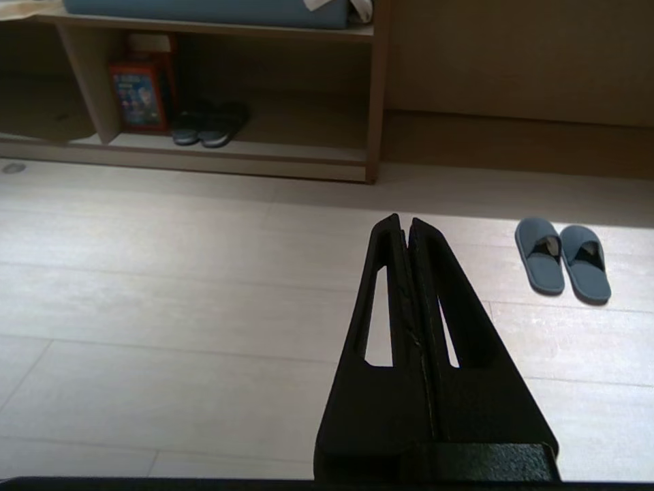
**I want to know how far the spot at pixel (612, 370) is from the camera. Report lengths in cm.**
The camera is 83.3 centimeters from the spot at pixel (612, 370).

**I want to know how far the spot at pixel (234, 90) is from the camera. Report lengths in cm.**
The camera is 167.1 centimeters from the spot at pixel (234, 90).

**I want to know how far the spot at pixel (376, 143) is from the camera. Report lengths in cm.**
The camera is 126.7 centimeters from the spot at pixel (376, 143).

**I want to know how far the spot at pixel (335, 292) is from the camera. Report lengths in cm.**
The camera is 101.5 centimeters from the spot at pixel (335, 292).

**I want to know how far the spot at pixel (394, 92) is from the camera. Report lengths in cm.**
The camera is 165.6 centimeters from the spot at pixel (394, 92).

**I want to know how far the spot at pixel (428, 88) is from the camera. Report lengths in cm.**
The camera is 164.1 centimeters from the spot at pixel (428, 88).

